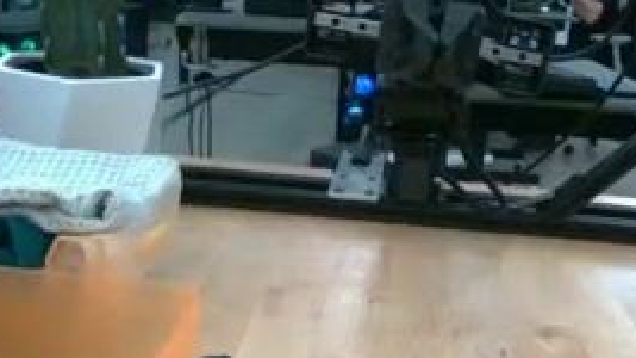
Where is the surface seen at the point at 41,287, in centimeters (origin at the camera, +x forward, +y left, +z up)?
(43.1, 14.9, -6.0)

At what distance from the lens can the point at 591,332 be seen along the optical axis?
54.9cm

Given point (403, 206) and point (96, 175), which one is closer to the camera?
point (96, 175)

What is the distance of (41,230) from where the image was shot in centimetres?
46.5

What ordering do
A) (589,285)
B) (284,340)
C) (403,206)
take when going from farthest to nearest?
1. (403,206)
2. (589,285)
3. (284,340)

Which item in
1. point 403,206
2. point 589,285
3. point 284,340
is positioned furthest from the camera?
point 403,206

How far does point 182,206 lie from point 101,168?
249 mm

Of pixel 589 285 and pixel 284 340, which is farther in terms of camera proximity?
pixel 589 285

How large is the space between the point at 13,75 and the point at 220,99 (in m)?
0.797

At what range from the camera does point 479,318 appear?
0.564m

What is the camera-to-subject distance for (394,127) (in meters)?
0.737

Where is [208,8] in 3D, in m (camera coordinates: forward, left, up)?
(1.216, 0.163, 0.255)

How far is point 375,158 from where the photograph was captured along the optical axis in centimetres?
86.1

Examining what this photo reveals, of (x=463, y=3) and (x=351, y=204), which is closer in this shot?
(x=463, y=3)

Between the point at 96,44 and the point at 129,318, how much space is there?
0.296m

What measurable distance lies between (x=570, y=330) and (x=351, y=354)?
0.171 metres

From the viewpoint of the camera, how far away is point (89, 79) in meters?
0.624

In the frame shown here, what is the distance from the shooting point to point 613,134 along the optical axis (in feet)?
3.963

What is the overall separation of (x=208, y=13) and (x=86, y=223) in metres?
0.791

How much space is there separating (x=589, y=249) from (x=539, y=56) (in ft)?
0.750

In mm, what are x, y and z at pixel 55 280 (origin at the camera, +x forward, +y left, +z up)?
(430, 141, -56)

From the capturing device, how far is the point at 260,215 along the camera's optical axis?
767 mm

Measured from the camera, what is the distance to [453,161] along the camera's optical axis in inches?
33.98
